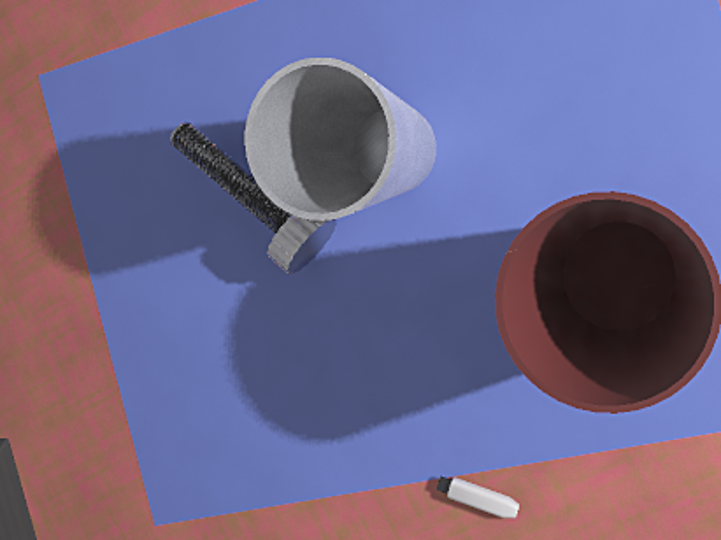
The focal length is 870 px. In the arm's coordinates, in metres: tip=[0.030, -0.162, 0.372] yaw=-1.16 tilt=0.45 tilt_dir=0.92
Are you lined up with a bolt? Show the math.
Bolt: at (290, 230)
Where the gripper would land: (620, 252)
Error right in the image: about -0.165 m
Error up in the image: about 0.007 m
Image right, in the arm's axes = (cos(yaw), sin(yaw)) = (cos(-1.16), sin(-1.16)) = (0.399, -0.917)
Image up, in the arm's axes = (-sin(yaw), cos(yaw)) = (0.917, 0.399)
Move = error right * image right + error up * image up = -0.165 * (0.399, -0.917) + 0.007 * (0.917, 0.399) = (-0.059, 0.154) m
Target = tip + move = (0.030, -0.162) + (-0.059, 0.154) = (-0.029, -0.008) m
Length of the move = sqrt((-0.059)^2 + 0.154^2) = 0.165 m
Lined up (within 0.02 m)? 0.165 >= 0.02, so no
